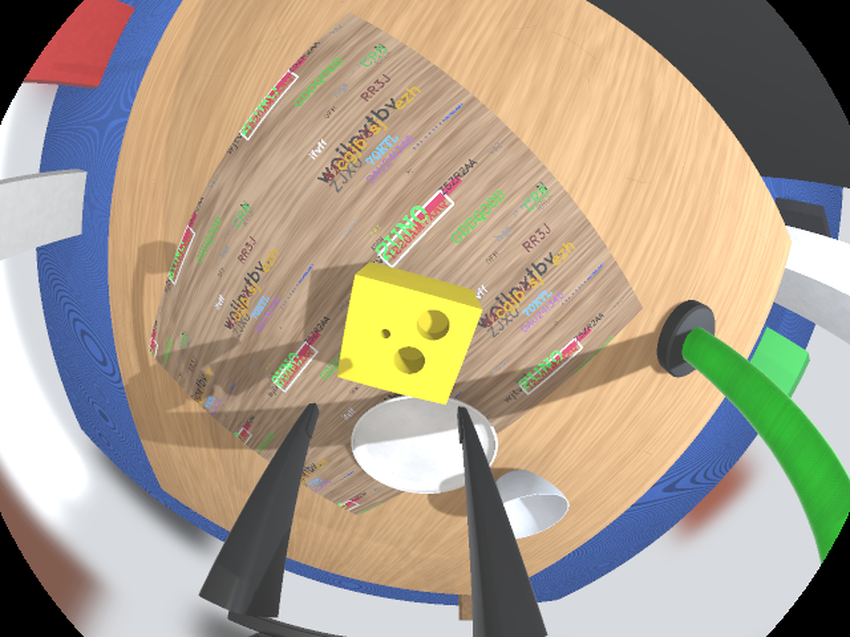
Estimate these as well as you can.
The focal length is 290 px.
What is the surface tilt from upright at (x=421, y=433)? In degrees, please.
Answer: 90
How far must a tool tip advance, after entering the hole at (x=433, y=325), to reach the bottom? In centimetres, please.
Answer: 1.2
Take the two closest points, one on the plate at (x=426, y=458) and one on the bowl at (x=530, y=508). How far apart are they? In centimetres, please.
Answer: 2.3
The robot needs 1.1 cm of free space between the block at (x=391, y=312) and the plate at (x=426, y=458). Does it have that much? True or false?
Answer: true
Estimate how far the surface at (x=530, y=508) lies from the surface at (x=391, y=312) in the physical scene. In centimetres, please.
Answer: 32.6
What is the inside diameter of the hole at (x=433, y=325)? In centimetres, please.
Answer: 2.2
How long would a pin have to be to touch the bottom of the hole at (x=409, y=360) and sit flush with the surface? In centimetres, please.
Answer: 2.1
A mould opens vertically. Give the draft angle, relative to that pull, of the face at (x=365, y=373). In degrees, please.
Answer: 90
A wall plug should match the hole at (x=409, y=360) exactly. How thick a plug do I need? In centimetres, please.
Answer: 2.2
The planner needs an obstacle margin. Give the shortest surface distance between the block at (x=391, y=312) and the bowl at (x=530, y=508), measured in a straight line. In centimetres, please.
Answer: 14.5
